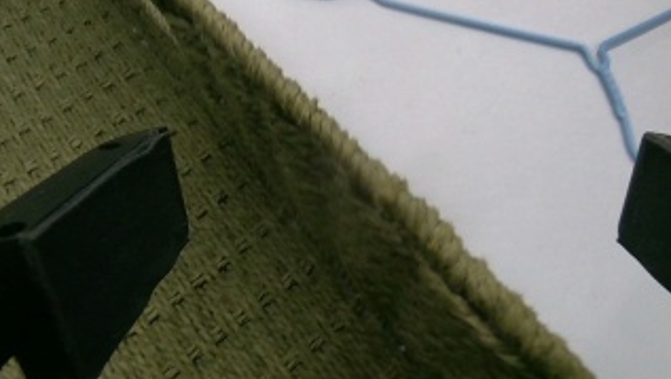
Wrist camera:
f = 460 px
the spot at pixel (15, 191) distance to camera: 0.225 m.
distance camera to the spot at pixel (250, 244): 0.209 m.
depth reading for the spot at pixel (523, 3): 0.290 m.
